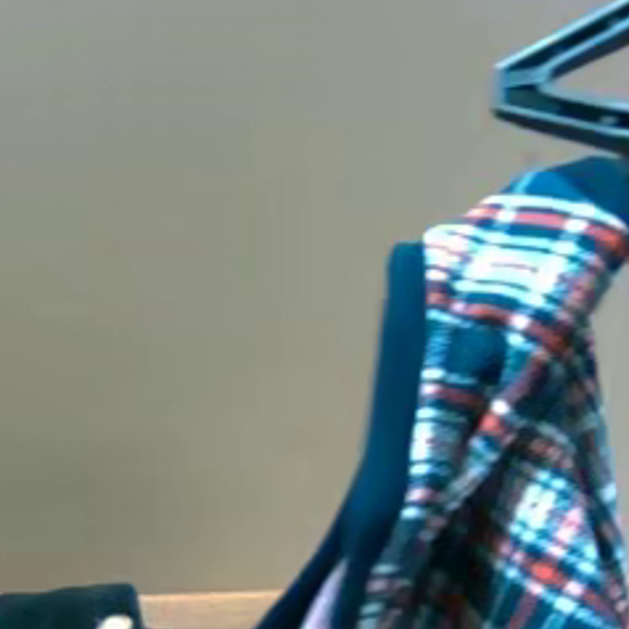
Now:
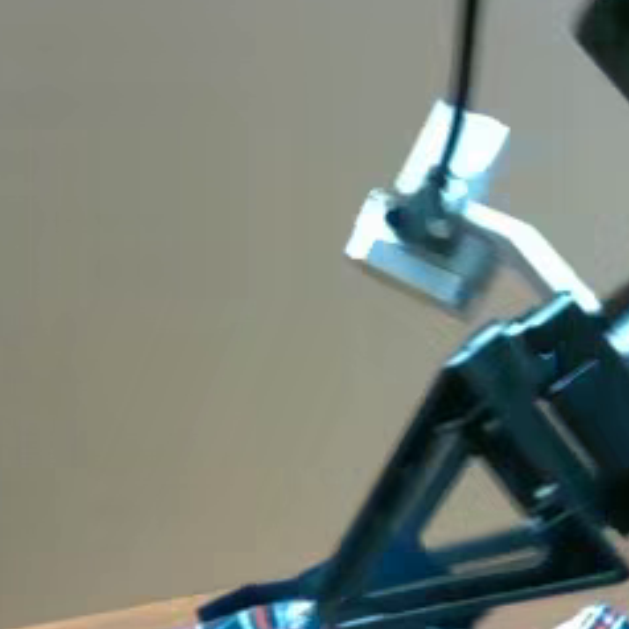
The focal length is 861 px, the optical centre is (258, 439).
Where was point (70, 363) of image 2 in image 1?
[304, 339]
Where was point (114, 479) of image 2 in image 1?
[334, 458]
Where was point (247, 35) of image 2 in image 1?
[523, 12]
